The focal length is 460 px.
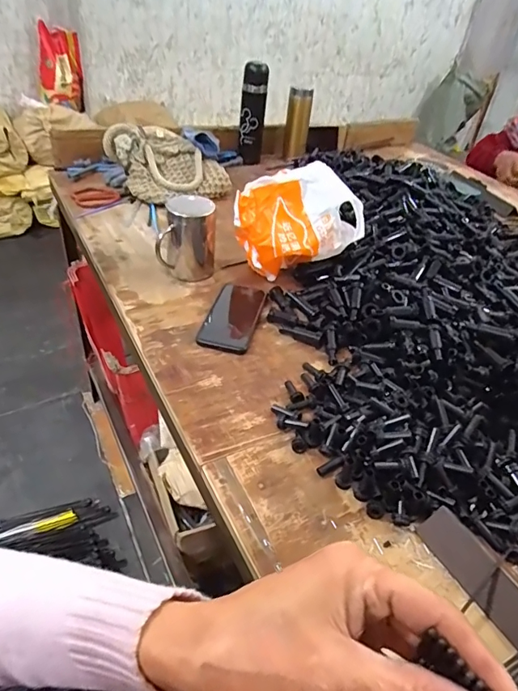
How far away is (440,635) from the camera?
191 millimetres

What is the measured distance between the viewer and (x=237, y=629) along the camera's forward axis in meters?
0.20

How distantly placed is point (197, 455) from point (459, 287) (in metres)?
0.49

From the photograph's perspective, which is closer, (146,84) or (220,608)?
(220,608)

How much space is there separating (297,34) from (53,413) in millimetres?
2266

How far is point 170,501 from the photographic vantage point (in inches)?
40.50

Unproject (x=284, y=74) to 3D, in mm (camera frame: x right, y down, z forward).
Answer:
(140, -1488, 2538)

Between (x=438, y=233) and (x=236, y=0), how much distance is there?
2.06 meters

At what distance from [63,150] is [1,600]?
0.99 meters

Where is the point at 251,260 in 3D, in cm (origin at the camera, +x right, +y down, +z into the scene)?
(-1.3, -14.4, 78.6)

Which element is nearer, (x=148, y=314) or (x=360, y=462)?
(x=360, y=462)

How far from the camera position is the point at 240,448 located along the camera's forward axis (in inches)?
20.63

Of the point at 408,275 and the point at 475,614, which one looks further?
the point at 408,275

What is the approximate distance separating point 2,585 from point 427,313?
1.915ft

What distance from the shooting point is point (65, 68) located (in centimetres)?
217.0

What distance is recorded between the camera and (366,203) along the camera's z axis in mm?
934

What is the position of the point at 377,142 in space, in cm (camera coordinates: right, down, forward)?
(36.2, -61.8, 140.9)

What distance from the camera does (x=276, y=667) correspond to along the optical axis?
7.25 inches

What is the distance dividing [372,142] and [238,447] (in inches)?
47.16

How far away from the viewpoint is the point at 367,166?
3.460ft

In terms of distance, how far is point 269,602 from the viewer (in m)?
0.20

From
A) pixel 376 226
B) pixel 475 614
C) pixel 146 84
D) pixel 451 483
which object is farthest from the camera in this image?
pixel 146 84

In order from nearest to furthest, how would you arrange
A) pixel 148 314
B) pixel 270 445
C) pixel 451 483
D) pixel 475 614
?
pixel 475 614, pixel 451 483, pixel 270 445, pixel 148 314
